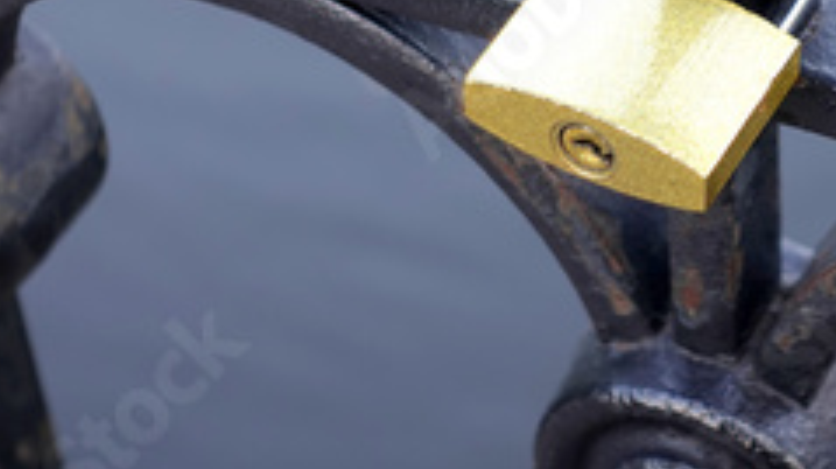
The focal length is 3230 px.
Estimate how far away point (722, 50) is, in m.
0.42
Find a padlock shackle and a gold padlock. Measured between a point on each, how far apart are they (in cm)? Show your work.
Padlock shackle: at (778, 12), depth ≈ 43.2 cm
Gold padlock: at (634, 78), depth ≈ 41.7 cm
Difference in the image plane ≈ 2.1 cm
Depth difference = 43.2 - 41.7 = 1.5 cm
Straight-line distance = √(difference in the image plane² + depth difference²) = √(2.1² + 1.5²) = 2.6 cm
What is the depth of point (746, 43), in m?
0.42
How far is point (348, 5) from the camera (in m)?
0.47
